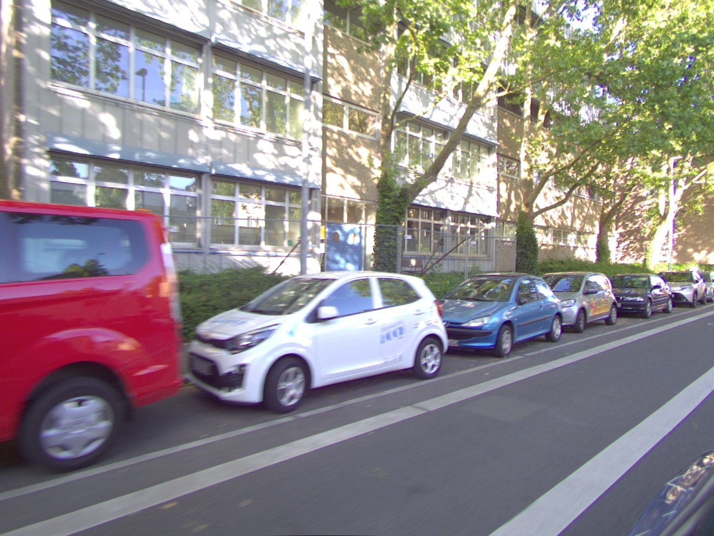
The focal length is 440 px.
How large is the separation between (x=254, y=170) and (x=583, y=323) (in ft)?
34.8

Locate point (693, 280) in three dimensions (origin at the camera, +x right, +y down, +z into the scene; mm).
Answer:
(14031, 484, 19638)

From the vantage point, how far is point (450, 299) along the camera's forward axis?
8731mm

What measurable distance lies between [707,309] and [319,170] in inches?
587

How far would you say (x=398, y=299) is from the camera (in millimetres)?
6036

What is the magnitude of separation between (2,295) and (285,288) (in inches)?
126

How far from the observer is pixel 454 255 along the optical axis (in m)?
22.2

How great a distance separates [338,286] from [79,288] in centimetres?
282

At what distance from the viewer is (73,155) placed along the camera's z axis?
10.7 m

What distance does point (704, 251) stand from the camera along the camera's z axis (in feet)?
135

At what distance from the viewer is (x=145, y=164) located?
12.0 m

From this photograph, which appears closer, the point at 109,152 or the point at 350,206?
the point at 109,152

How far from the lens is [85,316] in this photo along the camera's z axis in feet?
10.8

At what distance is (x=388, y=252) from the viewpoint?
13509 millimetres

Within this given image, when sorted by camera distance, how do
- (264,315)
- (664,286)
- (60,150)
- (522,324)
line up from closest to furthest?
(264,315) < (522,324) < (60,150) < (664,286)

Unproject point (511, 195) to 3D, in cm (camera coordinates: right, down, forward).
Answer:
(929, -424, 2753)

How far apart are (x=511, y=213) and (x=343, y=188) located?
13867mm

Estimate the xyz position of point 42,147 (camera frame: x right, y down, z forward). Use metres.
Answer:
(-7.55, -2.78, 10.08)

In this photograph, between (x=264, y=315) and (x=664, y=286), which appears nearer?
(x=264, y=315)

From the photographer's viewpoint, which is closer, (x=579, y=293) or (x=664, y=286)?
(x=579, y=293)

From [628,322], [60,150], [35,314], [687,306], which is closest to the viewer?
[35,314]

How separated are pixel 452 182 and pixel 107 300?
66.8 feet

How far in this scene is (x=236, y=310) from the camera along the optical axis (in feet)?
17.8
